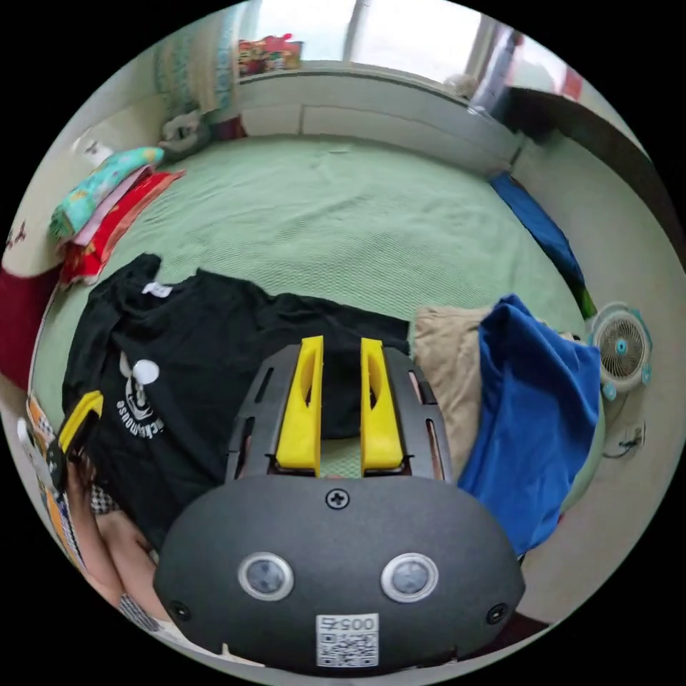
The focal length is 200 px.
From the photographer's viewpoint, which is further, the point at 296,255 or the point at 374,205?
the point at 374,205

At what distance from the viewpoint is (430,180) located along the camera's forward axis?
62.4 centimetres

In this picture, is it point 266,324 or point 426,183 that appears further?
point 426,183

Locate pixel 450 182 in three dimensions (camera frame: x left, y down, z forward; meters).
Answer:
(-0.479, -0.749, 0.654)

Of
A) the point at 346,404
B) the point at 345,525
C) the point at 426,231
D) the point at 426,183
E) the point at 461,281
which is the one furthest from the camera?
the point at 426,183

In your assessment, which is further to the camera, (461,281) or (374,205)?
(374,205)

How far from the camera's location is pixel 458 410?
17.9 cm

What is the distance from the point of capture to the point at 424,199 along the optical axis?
52.9cm

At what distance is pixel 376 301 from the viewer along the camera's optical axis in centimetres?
33.8

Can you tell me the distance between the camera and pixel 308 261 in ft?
1.172

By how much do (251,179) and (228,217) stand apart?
26.8 centimetres

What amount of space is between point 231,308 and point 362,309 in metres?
0.226

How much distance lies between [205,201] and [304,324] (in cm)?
59.2

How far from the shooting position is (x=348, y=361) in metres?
0.284

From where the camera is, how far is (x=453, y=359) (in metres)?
0.211

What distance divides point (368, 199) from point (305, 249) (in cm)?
29.2

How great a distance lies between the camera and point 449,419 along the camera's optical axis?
181mm

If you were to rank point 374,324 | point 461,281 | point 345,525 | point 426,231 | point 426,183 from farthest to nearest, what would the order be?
1. point 426,183
2. point 426,231
3. point 461,281
4. point 374,324
5. point 345,525

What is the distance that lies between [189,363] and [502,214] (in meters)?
1.178

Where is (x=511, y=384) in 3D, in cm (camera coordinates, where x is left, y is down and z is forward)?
(-15.1, 3.4, 14.2)

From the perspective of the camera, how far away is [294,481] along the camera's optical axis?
4.8 cm

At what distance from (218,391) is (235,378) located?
0.035 meters

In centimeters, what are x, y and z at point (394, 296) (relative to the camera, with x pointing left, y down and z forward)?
(-8.6, -8.9, 34.4)
